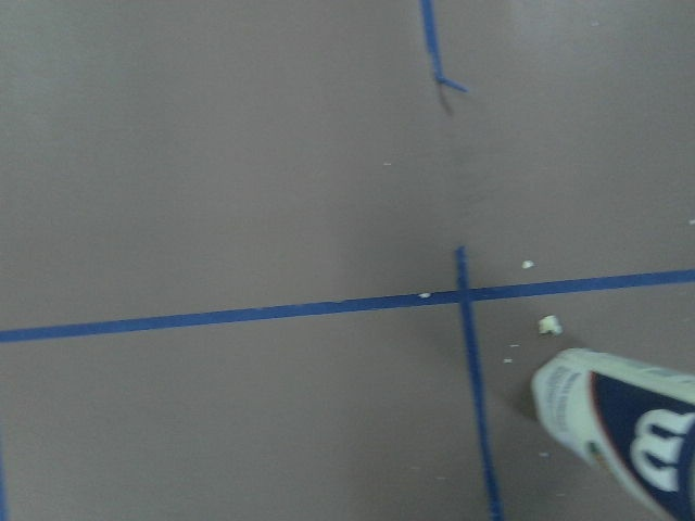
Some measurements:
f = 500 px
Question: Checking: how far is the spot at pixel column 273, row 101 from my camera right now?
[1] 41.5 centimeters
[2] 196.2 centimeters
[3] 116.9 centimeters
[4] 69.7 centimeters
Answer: [1]

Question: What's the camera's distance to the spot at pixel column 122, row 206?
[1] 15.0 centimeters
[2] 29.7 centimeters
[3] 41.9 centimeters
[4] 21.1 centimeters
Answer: [3]

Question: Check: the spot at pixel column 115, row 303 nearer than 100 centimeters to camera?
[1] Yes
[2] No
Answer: [1]

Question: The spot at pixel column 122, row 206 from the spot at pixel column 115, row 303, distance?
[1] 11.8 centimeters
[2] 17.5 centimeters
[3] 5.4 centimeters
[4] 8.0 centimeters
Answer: [4]

